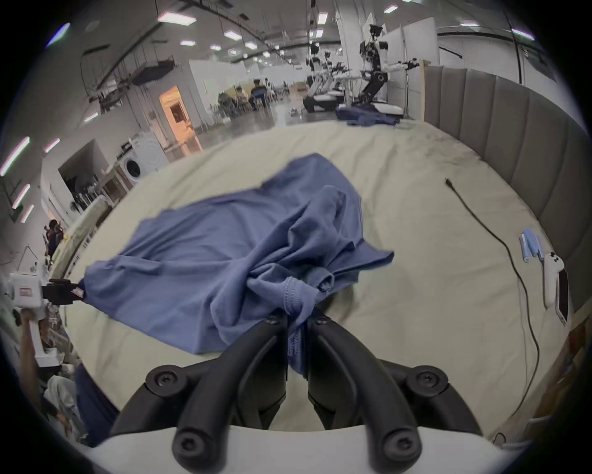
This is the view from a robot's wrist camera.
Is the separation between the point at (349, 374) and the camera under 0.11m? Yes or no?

yes

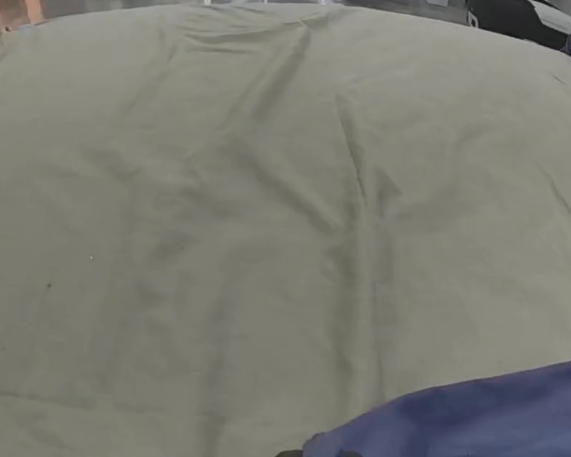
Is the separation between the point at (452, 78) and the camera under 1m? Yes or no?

yes

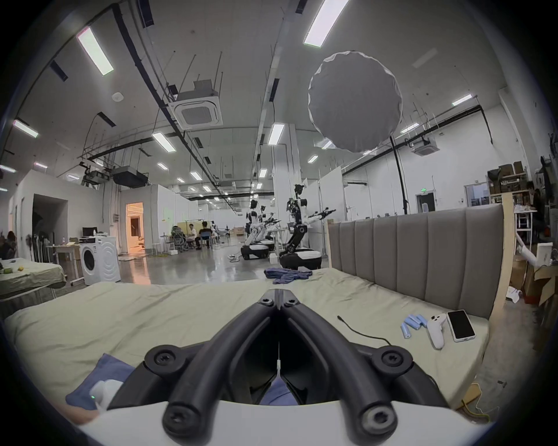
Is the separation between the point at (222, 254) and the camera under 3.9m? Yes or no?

no

